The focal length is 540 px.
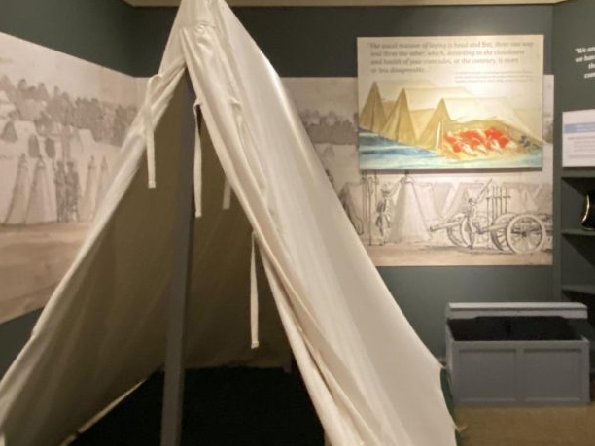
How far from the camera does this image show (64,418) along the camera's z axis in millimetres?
2064

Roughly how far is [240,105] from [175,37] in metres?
0.26

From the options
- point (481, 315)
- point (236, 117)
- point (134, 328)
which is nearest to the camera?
point (236, 117)

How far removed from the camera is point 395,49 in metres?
3.11

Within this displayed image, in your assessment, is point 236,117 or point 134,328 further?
point 134,328

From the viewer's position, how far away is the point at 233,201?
7.82 feet

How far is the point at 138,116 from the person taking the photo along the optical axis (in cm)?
156

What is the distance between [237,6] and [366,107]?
3.15 feet

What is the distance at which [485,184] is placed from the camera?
306cm

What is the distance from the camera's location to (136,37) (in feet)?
11.1

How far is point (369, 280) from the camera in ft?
7.14

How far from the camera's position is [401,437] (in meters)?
1.56

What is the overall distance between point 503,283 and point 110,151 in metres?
2.34

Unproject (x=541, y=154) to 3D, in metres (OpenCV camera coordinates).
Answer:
(1.46, -0.41, 2.97)

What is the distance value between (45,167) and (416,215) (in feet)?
6.23

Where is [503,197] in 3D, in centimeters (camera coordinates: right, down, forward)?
(124, -15, 305)

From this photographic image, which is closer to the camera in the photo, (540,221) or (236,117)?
(236,117)

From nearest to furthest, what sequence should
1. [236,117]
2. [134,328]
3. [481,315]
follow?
1. [236,117]
2. [134,328]
3. [481,315]

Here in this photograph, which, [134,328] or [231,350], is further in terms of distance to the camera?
[231,350]

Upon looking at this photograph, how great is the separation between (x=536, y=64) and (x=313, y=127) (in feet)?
4.54

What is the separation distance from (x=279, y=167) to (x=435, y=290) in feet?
6.52

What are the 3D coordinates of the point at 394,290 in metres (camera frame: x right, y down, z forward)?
(0.61, 0.41, 3.28)

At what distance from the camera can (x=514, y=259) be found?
3.08m
